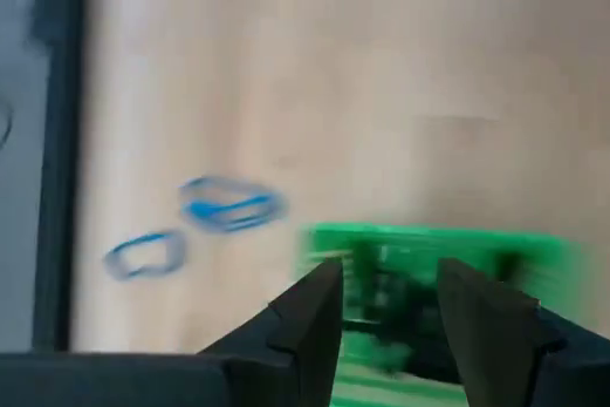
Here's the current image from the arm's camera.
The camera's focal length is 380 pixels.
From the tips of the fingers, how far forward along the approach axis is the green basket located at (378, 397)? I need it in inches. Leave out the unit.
3.5
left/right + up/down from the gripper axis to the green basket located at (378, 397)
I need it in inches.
0.1 to the right; 5.3 down
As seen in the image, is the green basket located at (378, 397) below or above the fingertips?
below
